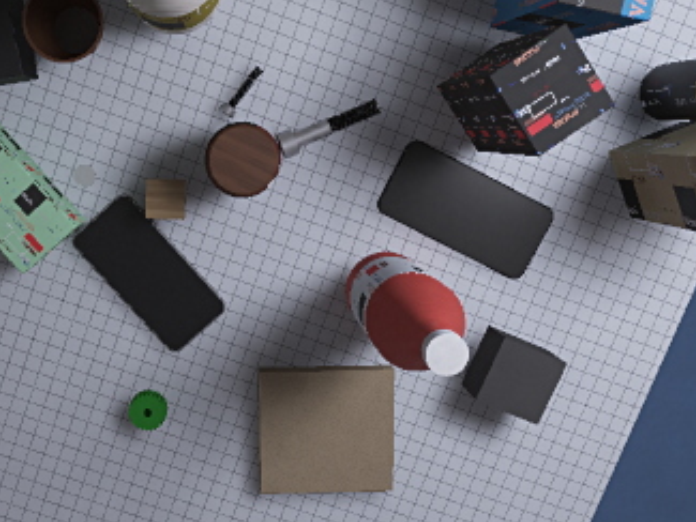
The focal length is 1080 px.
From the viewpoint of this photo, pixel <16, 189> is 0.93 meters away.
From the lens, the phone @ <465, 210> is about 1.04 meters away.
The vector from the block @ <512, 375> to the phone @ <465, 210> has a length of 0.16 meters.
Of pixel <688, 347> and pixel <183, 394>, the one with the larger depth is pixel <688, 347>.
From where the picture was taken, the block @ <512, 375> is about 1.01 meters away.
